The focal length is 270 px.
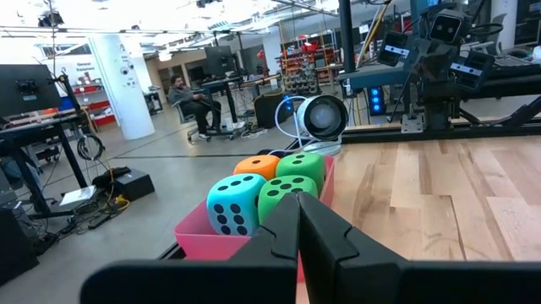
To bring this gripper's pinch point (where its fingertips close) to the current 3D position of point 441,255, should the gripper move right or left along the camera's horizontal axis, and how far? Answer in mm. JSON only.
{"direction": "right", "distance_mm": 187}

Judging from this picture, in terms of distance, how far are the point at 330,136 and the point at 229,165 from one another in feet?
9.489

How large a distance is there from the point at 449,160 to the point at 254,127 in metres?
4.288

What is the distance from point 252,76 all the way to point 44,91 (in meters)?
3.481

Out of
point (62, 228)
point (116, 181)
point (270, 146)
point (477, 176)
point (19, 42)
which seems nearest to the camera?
point (477, 176)

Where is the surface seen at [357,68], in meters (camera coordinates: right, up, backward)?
(0.375, 0.379, -1.201)

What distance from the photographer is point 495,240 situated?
32.2 centimetres

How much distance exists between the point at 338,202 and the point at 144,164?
14.072ft

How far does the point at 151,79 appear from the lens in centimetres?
587.1

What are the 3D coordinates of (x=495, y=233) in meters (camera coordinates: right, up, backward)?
(0.273, -0.097, -0.332)

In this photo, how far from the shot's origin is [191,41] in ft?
18.934

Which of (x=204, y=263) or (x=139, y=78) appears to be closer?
(x=204, y=263)

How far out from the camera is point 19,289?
6.152 feet

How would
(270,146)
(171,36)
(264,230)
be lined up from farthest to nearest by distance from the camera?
(171,36), (270,146), (264,230)

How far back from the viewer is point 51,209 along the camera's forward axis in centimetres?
286.4

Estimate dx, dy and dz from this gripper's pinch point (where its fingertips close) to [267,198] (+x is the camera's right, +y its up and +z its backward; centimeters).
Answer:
(-1.7, -4.0, -25.6)

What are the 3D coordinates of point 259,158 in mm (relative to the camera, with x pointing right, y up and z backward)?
(-26, -7, -527)

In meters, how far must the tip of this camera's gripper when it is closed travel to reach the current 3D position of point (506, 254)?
0.327

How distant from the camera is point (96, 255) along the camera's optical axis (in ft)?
6.885

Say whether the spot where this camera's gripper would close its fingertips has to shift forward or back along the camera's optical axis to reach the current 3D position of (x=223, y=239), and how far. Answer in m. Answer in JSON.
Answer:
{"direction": "forward", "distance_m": 0.222}

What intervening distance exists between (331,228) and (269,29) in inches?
239.71

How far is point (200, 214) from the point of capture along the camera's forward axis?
445 millimetres

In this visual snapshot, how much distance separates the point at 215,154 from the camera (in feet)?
12.990

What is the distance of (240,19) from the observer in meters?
5.668

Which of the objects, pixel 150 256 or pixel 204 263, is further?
pixel 150 256

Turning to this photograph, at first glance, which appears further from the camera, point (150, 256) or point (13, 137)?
point (13, 137)

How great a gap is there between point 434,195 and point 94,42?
5.901 m
